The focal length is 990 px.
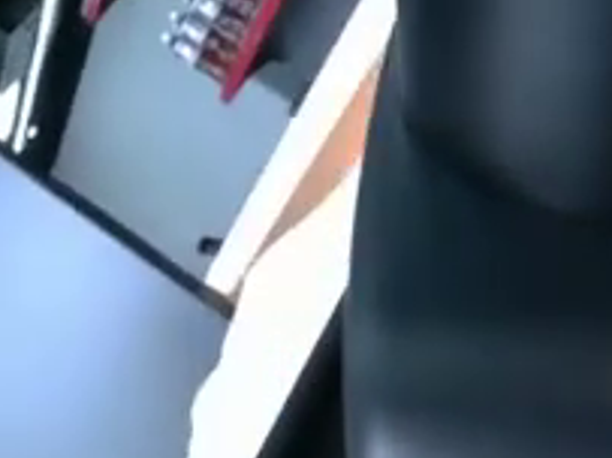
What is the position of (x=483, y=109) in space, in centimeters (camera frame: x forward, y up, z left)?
(6.0, 0.7, -1.1)

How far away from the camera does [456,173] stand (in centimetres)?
6.3

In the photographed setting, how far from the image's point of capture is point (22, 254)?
0.699 meters

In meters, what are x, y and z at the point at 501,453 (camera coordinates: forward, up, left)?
(0.051, -0.012, -0.010)

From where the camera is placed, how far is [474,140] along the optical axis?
0.061 metres

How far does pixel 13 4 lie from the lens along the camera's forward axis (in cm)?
498.8

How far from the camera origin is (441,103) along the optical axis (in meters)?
0.062

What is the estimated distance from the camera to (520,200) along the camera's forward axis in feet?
0.196

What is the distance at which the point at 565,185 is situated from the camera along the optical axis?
5.8cm

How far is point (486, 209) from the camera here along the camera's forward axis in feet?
0.196

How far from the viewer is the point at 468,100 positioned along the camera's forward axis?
6.0 centimetres

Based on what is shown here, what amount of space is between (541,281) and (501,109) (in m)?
0.011

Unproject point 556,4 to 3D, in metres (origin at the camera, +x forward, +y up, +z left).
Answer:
(0.054, 0.012, -0.014)
